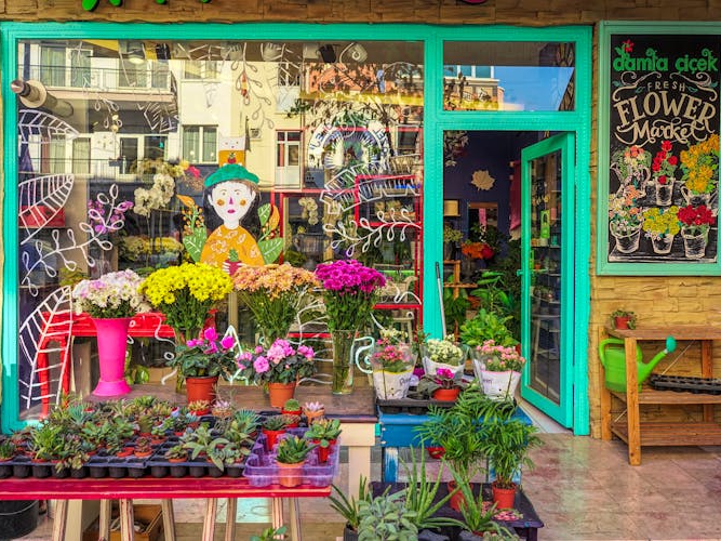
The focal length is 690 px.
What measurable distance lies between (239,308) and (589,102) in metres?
3.16

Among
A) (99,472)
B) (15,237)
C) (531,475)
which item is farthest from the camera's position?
(15,237)

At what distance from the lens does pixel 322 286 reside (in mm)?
3660

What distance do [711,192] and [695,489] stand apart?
7.38 ft

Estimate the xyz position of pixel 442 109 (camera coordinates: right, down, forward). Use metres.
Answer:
(0.64, -1.25, 5.32)

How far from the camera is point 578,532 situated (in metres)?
3.64

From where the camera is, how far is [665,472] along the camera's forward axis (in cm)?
458

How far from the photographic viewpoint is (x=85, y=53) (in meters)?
5.35

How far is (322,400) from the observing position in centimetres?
355

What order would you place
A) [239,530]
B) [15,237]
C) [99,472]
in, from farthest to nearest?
1. [15,237]
2. [239,530]
3. [99,472]

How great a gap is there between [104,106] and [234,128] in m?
1.02

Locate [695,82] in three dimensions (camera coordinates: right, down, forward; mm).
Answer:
(2543, -1423, 5181)

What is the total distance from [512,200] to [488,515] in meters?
8.38

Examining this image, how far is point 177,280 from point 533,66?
3379mm

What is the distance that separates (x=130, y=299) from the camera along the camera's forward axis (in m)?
3.65

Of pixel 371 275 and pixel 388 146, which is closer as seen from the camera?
pixel 371 275

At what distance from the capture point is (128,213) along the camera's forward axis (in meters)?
5.36

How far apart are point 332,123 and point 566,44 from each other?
193 cm

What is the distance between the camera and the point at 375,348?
357 centimetres

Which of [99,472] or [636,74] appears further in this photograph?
[636,74]

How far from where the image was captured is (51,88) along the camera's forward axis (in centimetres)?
536

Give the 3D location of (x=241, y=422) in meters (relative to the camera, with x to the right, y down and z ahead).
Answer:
(-0.49, 0.63, 2.84)

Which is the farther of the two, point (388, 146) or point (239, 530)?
point (388, 146)
